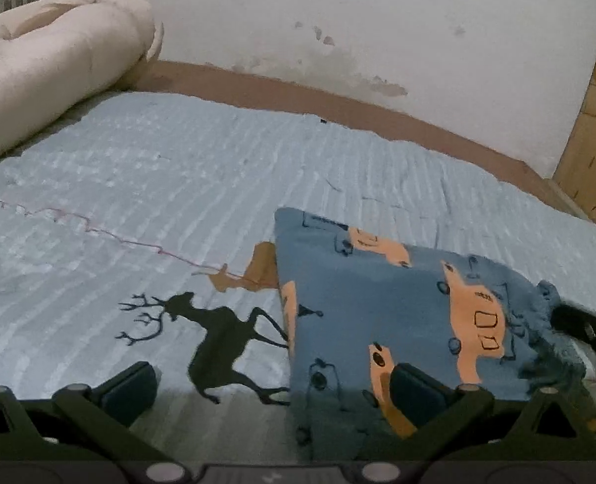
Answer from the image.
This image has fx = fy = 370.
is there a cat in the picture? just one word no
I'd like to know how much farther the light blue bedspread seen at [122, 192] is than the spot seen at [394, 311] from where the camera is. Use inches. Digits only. 4.1
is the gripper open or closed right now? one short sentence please the gripper is open.
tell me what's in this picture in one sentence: a gripper is over a pale blue striped bedspread with a dark deer design, next to a blue cloth item printed with orange cars, with a pale puffy bundle and a worn white wall behind.
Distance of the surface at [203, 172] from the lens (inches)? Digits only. 14.4
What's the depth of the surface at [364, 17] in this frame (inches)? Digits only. 45.9
